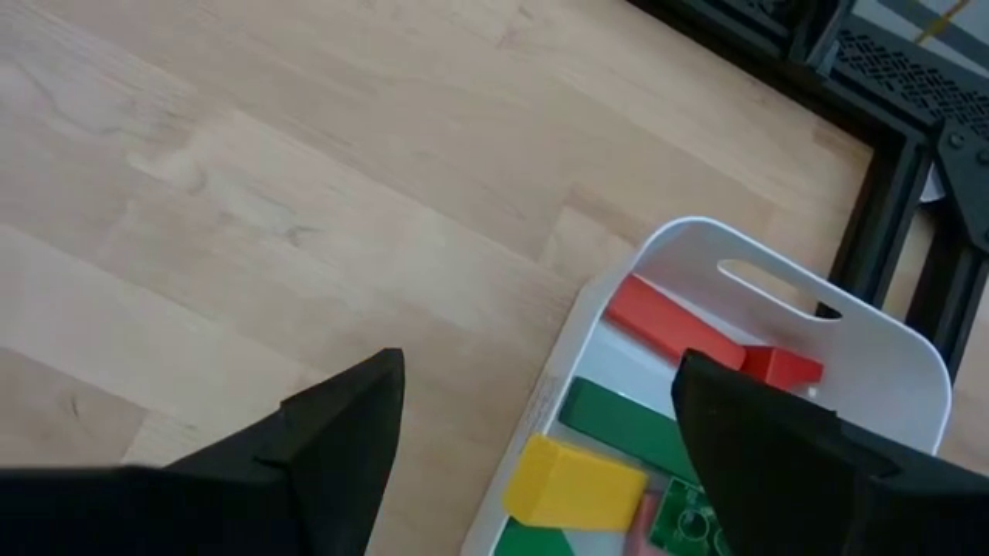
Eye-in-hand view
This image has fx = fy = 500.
Prompt: How far forward must the end effector still travel before its fingertips draw even with the red-orange bar block at [643, 311]? Roughly is fine.
Response: Estimated 13 centimeters.

Prompt: With 20 centimeters more along my pointing direction, would I still be short of the green bar at [598, 411]?
Response: Nope.

Prompt: what sideways move puts the gripper in line with the green bar at [598, 411]? Roughly is fine.
Response: About 4 centimeters right, I think.

Prompt: Does the hand have to go higher or lower in its camera image to point at the green bar at [598, 411]?
Response: Needs to go down.

Prompt: How far does the red-orange bar block at [643, 311] sit to either side of the jaws? Roughly is fine.
Response: It's 6 centimeters right.

